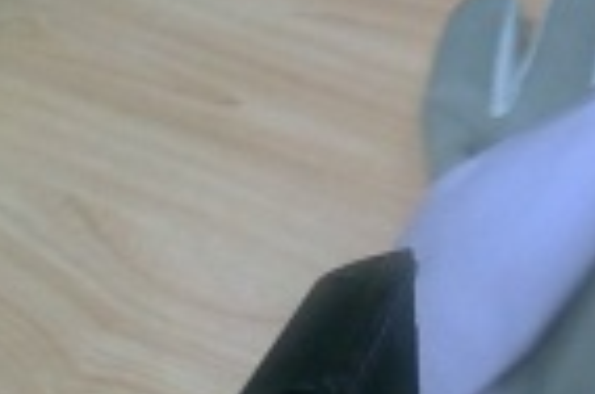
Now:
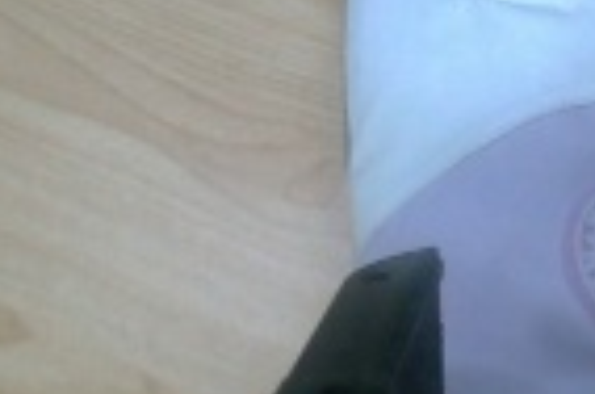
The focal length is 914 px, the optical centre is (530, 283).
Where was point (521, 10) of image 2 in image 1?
out of view
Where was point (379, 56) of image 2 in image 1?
out of view
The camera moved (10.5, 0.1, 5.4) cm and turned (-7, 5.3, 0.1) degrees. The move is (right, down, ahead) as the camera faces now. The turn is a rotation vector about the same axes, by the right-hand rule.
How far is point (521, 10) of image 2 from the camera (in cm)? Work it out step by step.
Match in image 1: out of view, so can't triangulate
Depth by eye: about 18.1 cm
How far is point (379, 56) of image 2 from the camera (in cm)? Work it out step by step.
Match in image 1: out of view, so can't triangulate
Depth by eye: about 18.6 cm
